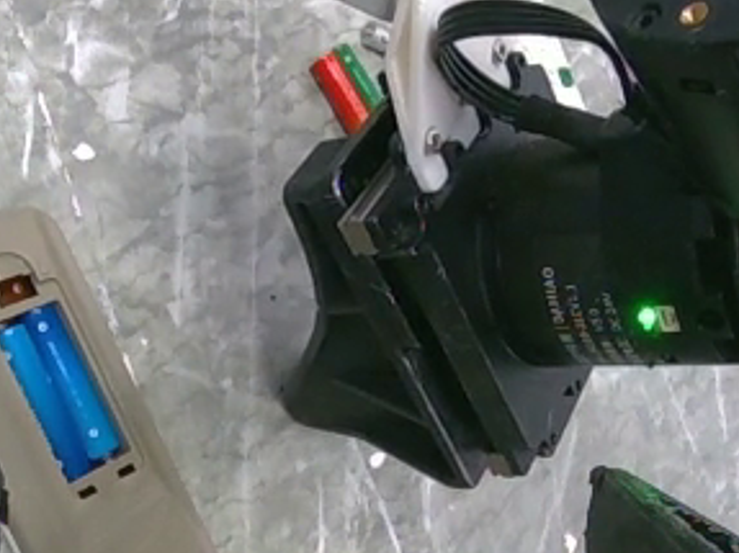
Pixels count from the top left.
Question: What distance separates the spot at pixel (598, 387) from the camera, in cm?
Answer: about 45.5 cm

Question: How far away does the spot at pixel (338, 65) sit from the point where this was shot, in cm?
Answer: about 39.0 cm

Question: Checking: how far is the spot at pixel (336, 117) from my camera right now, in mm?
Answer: about 394 mm

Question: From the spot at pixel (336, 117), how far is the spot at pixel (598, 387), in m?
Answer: about 0.172 m

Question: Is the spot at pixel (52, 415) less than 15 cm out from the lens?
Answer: no

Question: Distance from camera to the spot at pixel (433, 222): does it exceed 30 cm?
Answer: no

